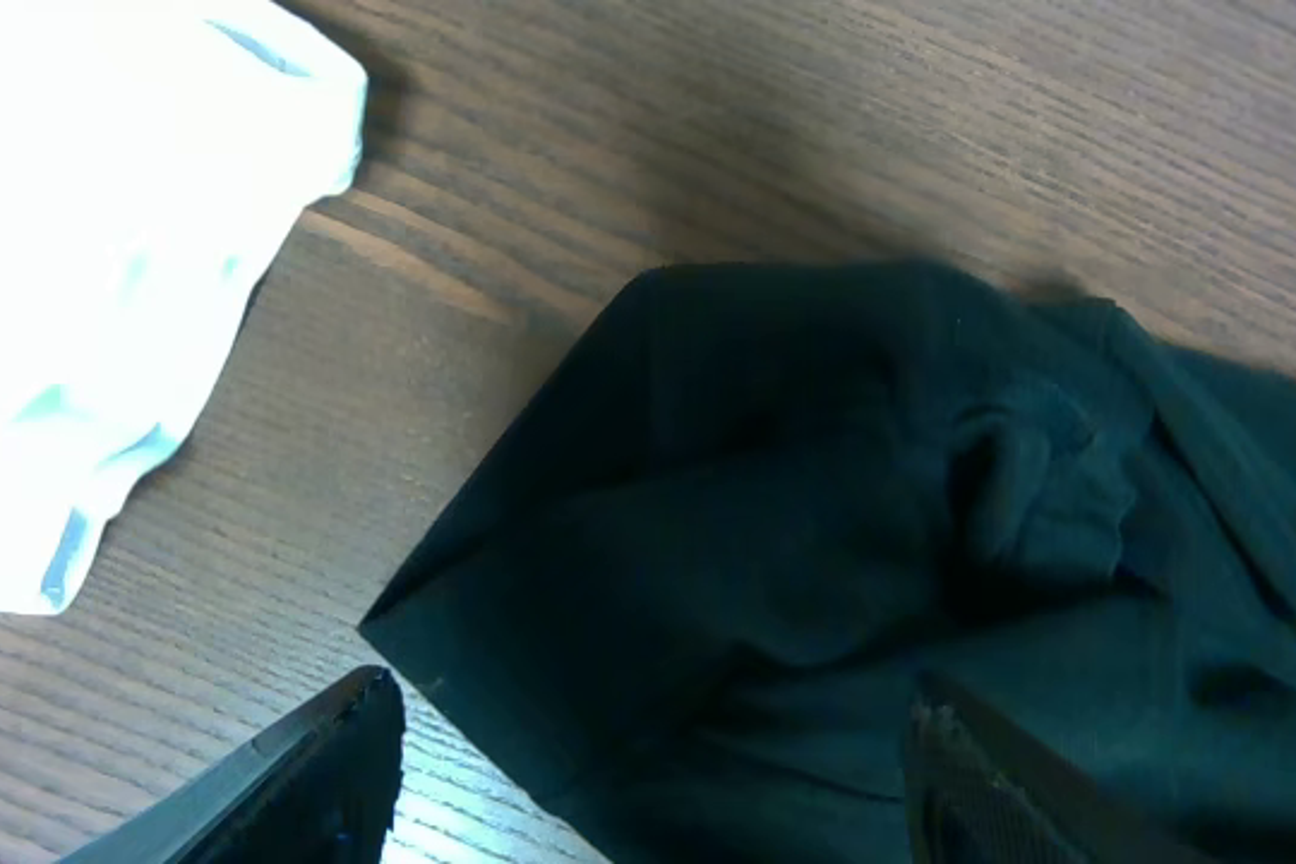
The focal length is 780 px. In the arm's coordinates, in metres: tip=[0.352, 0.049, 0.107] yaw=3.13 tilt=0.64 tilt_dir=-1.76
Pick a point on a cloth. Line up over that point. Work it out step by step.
Cloth: at (116, 135)
Where the gripper would land: (584, 633)
Offset right in the image ≈ -0.113 m
Offset up in the image ≈ 0.114 m
Image right, in the arm's axes = (cos(yaw), sin(yaw)) = (cos(3.13), sin(3.13)) = (-1.000, 0.012)
Image up, in the arm's axes = (-sin(yaw), cos(yaw)) = (-0.012, -1.000)
Move = offset right * image right + offset up * image up = -0.113 * (-1.000, 0.012) + 0.114 * (-0.012, -1.000) = (0.112, -0.115) m
New position = tip + move = (0.352, 0.049) + (0.112, -0.115) = (0.464, -0.066) m
Length of the move = sqrt(0.112^2 + (-0.115)^2) = 0.161 m
Lined up already (within 0.02 m)? 0.161 >= 0.02, so no
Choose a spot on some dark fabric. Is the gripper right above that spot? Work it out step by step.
Dark fabric: at (853, 478)
Where the gripper would land: (584, 633)
Offset right in the image ≈ 0.071 m
Offset up in the image ≈ 0.040 m
Image right, in the arm's axes = (cos(yaw), sin(yaw)) = (cos(3.13), sin(3.13)) = (-1.000, 0.012)
Image up, in the arm's axes = (-sin(yaw), cos(yaw)) = (-0.012, -1.000)
Move = offset right * image right + offset up * image up = 0.071 * (-1.000, 0.012) + 0.040 * (-0.012, -1.000) = (-0.071, -0.039) m
New position = tip + move = (0.352, 0.049) + (-0.071, -0.039) = (0.281, 0.010) m
Length of the move = sqrt((-0.071)^2 + (-0.039)^2) = 0.081 m
Lined up (within 0.02 m)? 0.081 >= 0.02, so no
